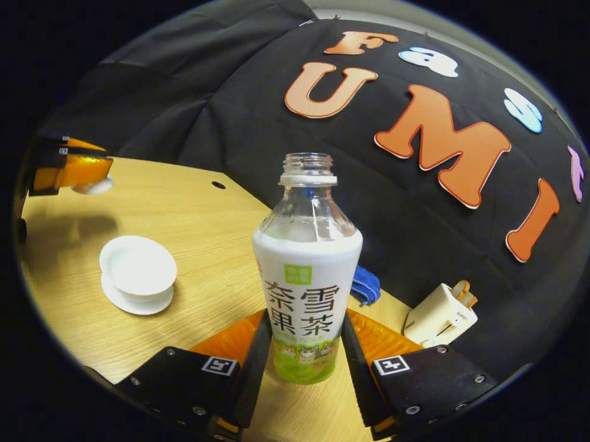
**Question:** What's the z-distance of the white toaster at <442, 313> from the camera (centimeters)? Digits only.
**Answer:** 27.8

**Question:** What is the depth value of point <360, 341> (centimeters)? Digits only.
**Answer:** 8.4

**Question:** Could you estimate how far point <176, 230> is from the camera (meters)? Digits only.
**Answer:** 0.344

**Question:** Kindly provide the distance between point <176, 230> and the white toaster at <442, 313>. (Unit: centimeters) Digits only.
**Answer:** 58.4

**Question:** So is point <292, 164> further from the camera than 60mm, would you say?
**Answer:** Yes.

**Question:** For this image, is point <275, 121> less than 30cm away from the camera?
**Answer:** No.

